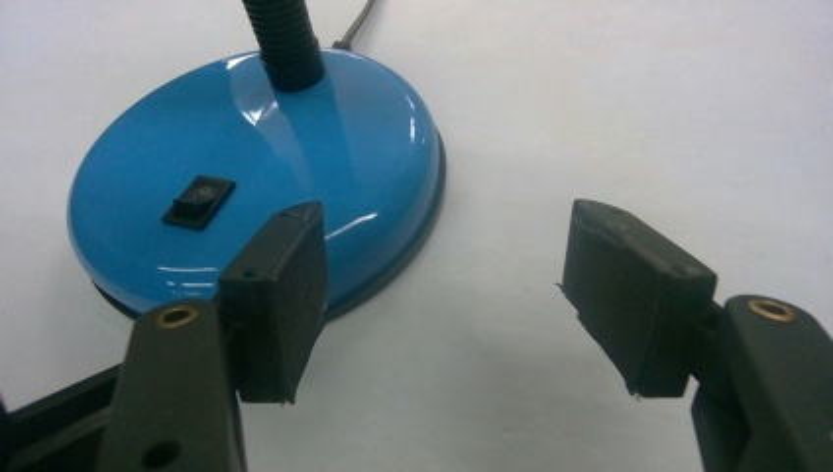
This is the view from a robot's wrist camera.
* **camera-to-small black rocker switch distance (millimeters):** 135
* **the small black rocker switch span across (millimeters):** 20
